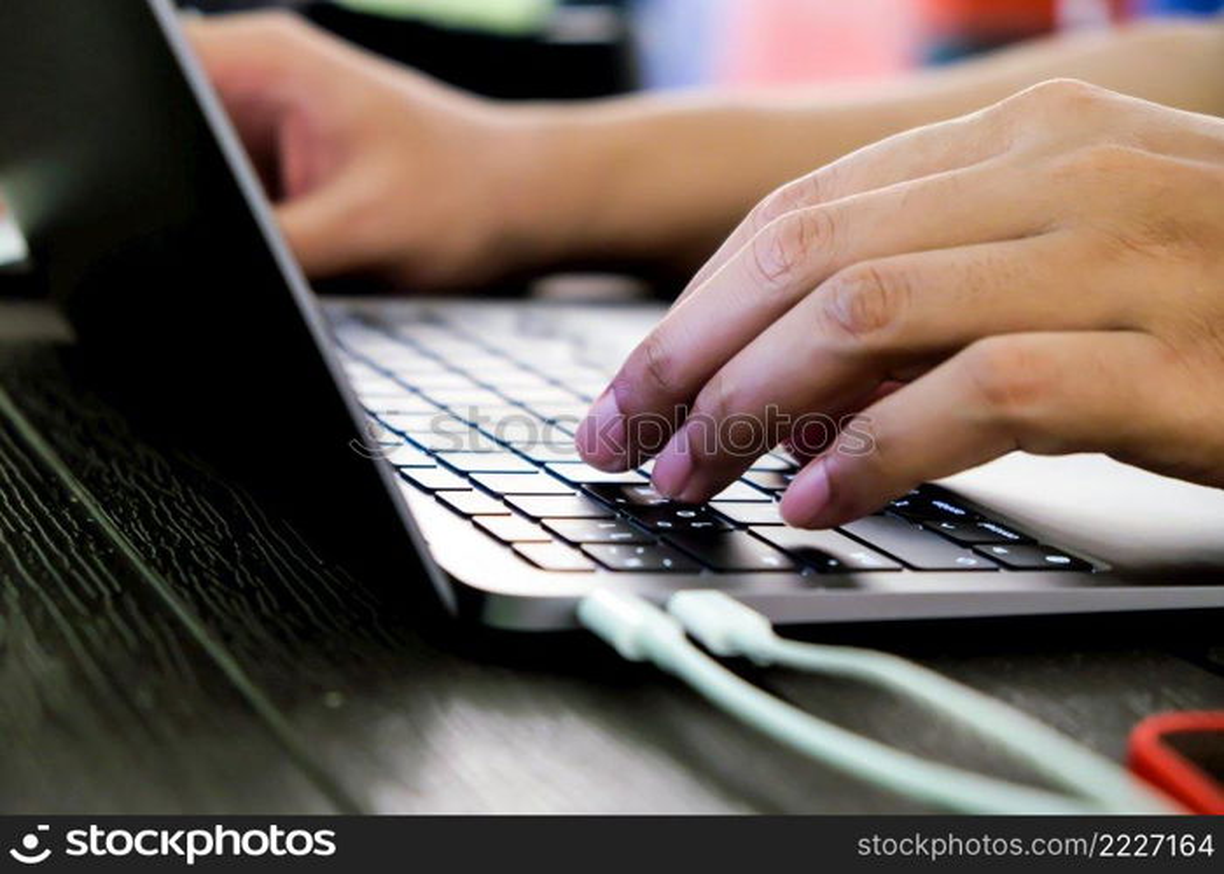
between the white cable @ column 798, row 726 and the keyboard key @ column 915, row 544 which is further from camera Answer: keyboard key
